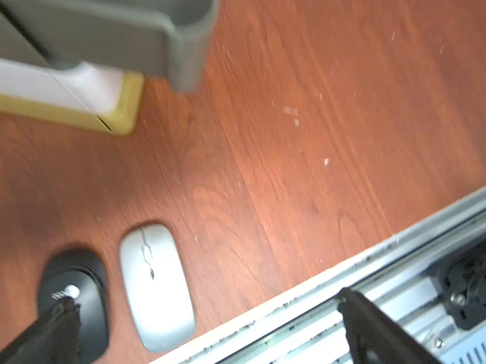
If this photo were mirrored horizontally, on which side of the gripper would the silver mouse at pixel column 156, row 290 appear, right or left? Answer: right
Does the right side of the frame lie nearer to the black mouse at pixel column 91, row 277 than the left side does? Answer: no
